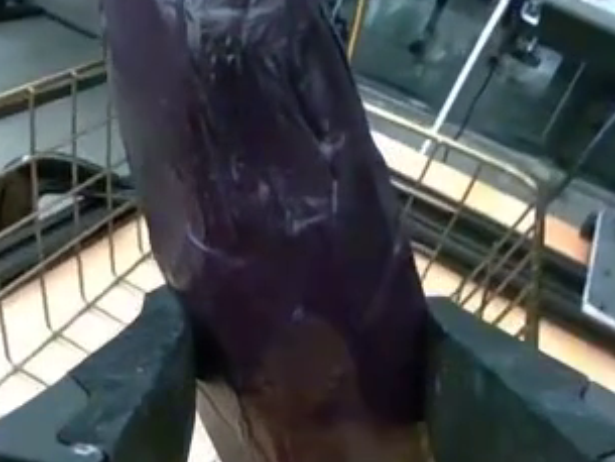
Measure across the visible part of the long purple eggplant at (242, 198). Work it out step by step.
Actual span: about 3.5 cm
Edges: (148, 224), (384, 161)
Span in pixels = sqrt((384 - 148)^2 + (224 - 161)^2) = 244 px
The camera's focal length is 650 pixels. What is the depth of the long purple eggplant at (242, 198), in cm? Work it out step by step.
Depth = focal length * actual span / span in pixels = 650 * 3.5 / 244 = 9.3 cm
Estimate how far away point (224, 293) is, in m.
0.090
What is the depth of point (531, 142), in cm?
303.6
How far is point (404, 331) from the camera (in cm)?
9.2
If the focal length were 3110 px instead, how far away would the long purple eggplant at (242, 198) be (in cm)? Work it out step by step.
Depth = focal length * actual span / span in pixels = 3110 * 3.5 / 244 = 44.6 cm
